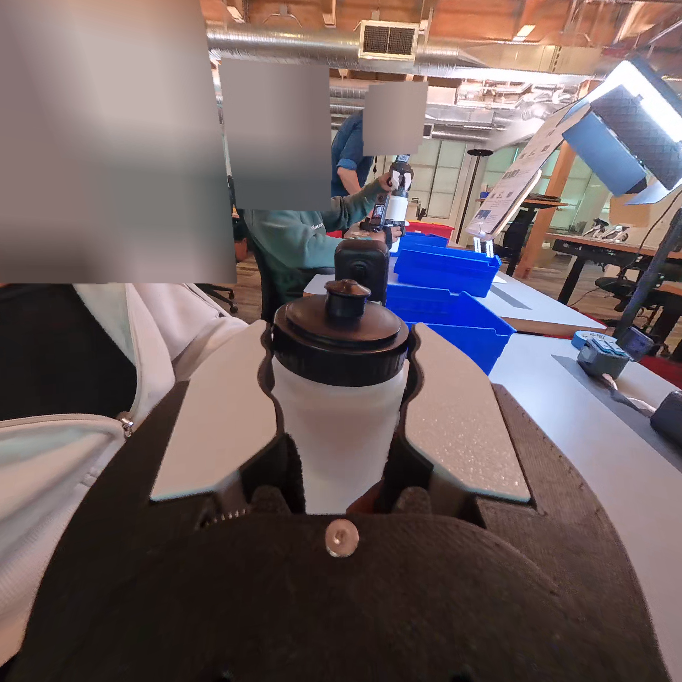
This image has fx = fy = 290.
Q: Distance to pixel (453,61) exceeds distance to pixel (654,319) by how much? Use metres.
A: approx. 1.13 m
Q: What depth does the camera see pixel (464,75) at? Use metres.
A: approx. 3.73 m
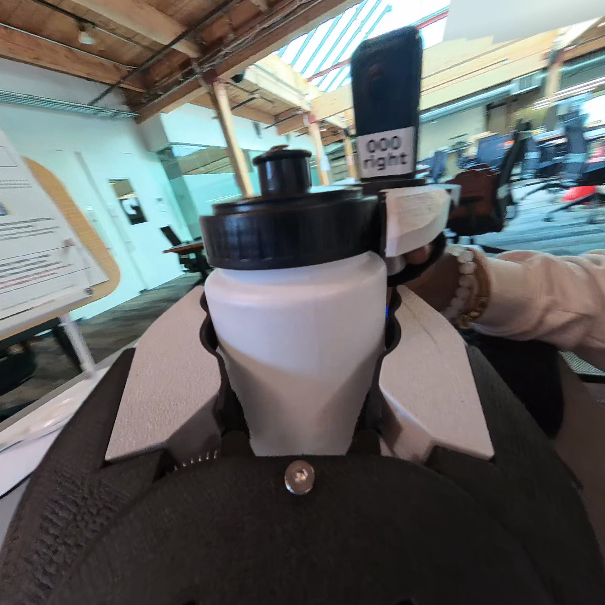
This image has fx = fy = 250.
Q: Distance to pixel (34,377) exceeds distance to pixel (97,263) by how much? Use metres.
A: approx. 1.97 m
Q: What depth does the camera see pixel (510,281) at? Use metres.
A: approx. 0.24 m
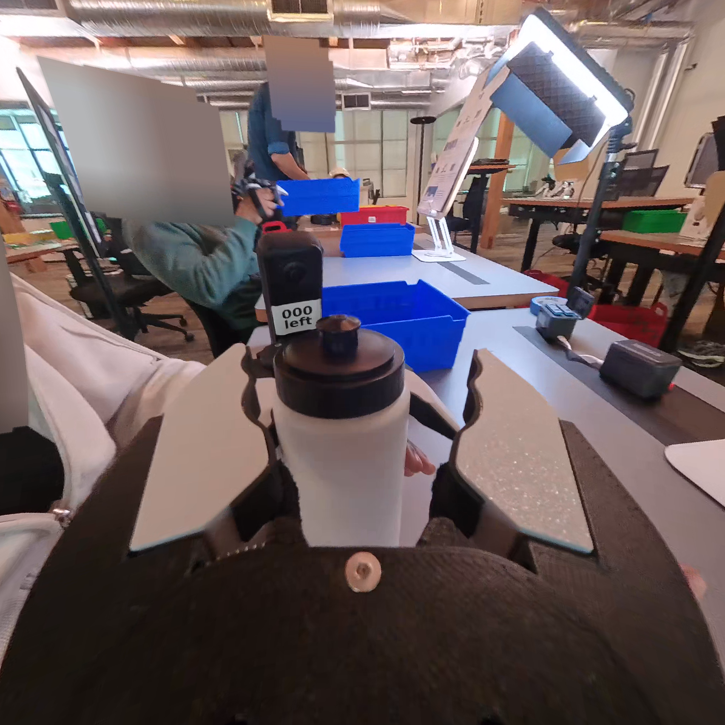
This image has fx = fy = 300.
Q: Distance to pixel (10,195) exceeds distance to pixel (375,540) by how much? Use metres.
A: approx. 4.10 m
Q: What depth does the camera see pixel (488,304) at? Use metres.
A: approx. 0.75 m
